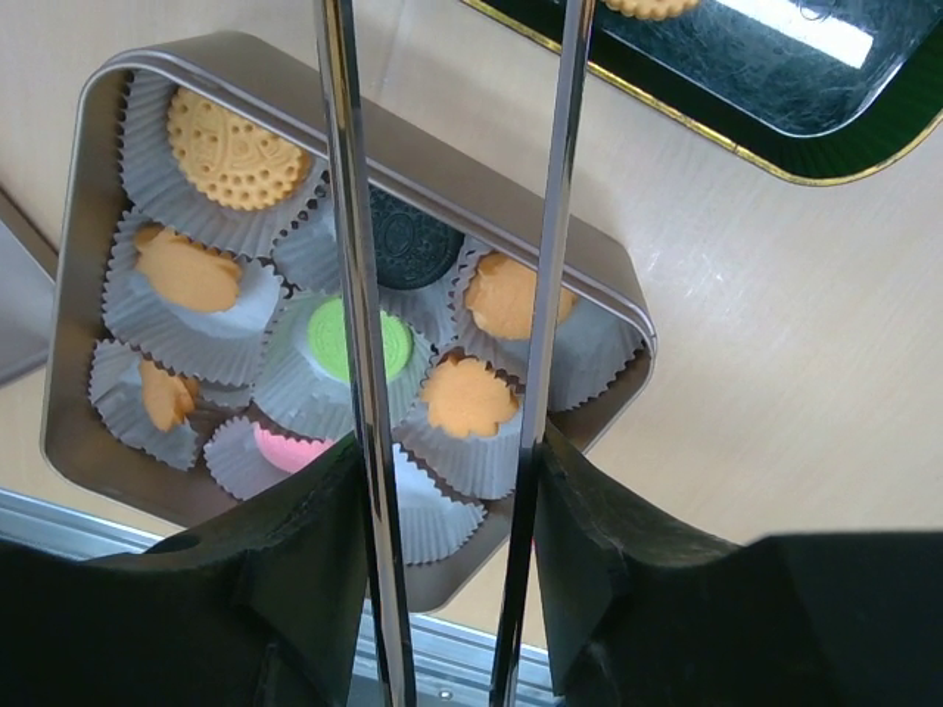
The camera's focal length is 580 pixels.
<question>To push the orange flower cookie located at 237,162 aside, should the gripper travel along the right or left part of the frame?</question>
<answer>Left</answer>
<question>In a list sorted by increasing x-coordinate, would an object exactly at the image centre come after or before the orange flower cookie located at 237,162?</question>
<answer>After</answer>
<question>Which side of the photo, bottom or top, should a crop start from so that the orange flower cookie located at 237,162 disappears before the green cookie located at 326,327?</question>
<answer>Top</answer>
